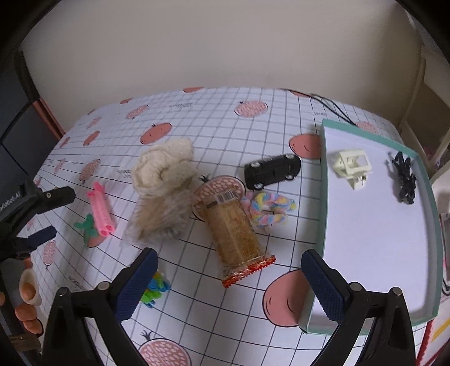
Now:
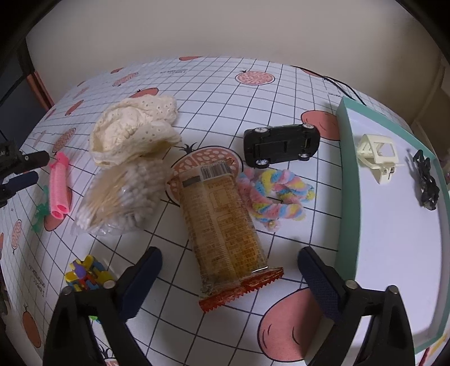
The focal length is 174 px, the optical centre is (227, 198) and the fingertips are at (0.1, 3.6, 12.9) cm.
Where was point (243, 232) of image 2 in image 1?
[247, 234]
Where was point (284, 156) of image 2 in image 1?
[274, 179]
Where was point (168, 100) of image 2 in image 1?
[187, 143]
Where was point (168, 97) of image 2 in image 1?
[185, 140]
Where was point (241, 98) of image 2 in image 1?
[240, 131]
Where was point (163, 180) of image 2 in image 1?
[190, 203]
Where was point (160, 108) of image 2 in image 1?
[182, 151]
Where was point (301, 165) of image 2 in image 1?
[288, 184]
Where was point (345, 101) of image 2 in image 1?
[325, 123]
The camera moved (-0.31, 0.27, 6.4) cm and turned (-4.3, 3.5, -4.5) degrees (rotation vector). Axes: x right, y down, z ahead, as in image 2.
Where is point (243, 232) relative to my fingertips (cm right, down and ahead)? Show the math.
Match in image 1: (247, 234)
Lens distortion: too large to triangulate
Depth by eye ≈ 9.9 cm
Right of the camera = (x − centre x) × depth ÷ focal length = (243 − 227) × 9.9 ÷ 174 = 0.9 cm
Down from the camera = (y − centre y) × depth ÷ focal length = (232 − 198) × 9.9 ÷ 174 = 1.9 cm
Offset = (right, down, depth) − fingertips = (0.9, 1.9, 9.9) − (0.1, 3.6, 12.9) = (0.8, -1.7, -3.0) cm
Between the fingers? no
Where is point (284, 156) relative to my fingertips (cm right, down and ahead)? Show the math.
Match in image 1: (274, 179)
Lens distortion: too large to triangulate
Depth by eye ≈ 14.2 cm
Right of the camera ≈ 4.9 cm
Down from the camera ≈ -3.6 cm
Offset = (right, down, depth) − fingertips = (4.9, -3.6, 14.2) − (0.1, 3.6, 12.9) = (4.8, -7.2, 1.3) cm
Between the fingers? no
